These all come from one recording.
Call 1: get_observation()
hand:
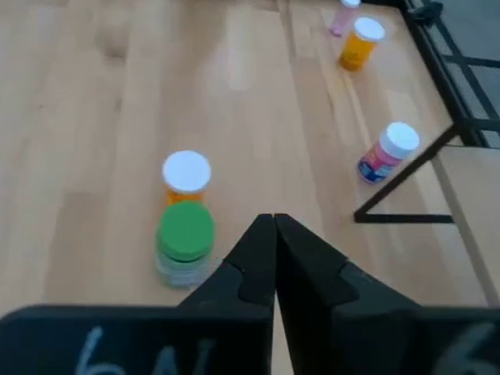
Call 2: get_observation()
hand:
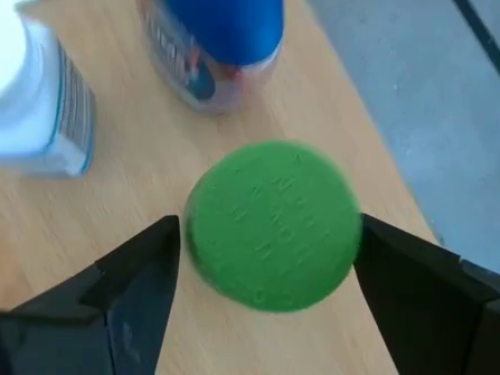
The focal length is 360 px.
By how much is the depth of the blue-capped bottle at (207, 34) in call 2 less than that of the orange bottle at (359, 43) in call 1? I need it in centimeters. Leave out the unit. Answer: 39.8
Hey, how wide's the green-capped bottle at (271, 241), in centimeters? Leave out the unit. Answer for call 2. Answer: 4.2
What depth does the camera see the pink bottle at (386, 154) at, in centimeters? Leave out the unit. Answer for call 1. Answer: 40.9
